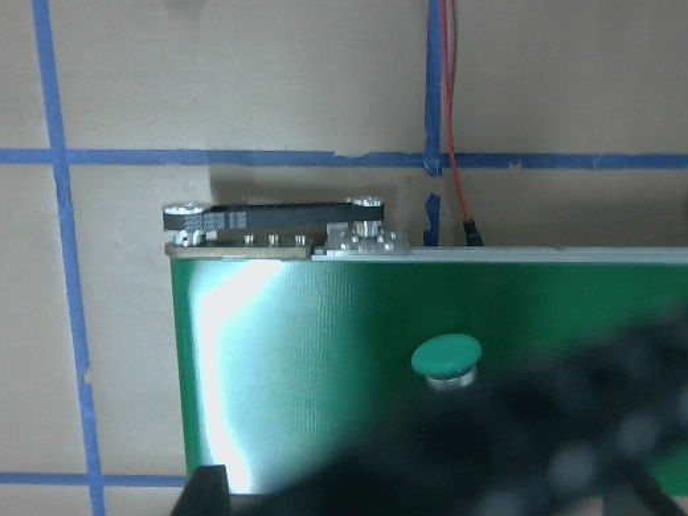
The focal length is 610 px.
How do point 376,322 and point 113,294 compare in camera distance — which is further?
point 113,294

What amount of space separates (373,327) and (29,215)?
242 millimetres

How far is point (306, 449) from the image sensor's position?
1.214 ft

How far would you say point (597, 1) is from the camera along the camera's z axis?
364 mm

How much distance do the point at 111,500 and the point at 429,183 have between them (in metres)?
0.332

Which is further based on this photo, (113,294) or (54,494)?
(54,494)

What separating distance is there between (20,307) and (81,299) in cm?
4.3

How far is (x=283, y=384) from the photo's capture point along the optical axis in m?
0.359

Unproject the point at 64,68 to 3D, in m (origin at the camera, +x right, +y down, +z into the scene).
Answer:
(-0.174, -0.118, 0.385)

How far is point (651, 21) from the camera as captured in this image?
14.40 inches

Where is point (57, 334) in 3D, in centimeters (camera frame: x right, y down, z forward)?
(-19.8, 5.3, 43.1)

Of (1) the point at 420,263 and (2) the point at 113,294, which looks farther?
(2) the point at 113,294

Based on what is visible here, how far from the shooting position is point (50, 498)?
1.528 ft

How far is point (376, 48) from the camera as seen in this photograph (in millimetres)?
375

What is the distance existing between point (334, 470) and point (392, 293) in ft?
0.584

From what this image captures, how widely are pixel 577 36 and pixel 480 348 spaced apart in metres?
0.199

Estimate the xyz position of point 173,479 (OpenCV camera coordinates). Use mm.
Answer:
(-126, 164, 458)

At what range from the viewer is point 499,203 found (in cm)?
39.7

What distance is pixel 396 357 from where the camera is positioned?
0.353 meters

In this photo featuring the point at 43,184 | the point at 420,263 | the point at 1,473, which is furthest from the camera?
the point at 1,473

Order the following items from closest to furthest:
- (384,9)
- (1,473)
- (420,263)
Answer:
(420,263) < (384,9) < (1,473)

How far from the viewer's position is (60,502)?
18.37 inches

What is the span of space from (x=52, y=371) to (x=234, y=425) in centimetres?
15.9
